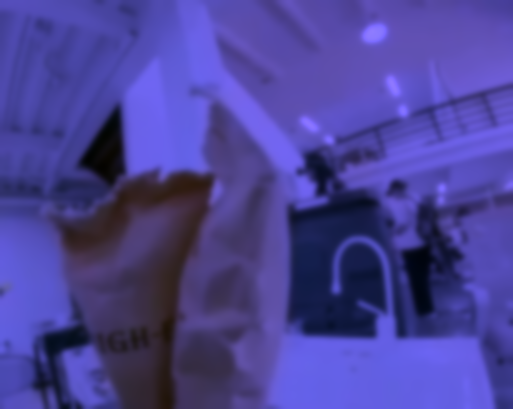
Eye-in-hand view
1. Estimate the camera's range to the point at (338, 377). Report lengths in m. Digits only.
0.68
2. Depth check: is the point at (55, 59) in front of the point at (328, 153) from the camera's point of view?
Yes
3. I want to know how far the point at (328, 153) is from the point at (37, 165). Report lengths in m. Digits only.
6.11
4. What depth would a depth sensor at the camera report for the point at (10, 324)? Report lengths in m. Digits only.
2.25
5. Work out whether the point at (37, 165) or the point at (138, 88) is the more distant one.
point at (37, 165)
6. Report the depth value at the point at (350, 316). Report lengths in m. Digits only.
0.99
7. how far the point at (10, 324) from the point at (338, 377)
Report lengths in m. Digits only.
4.00
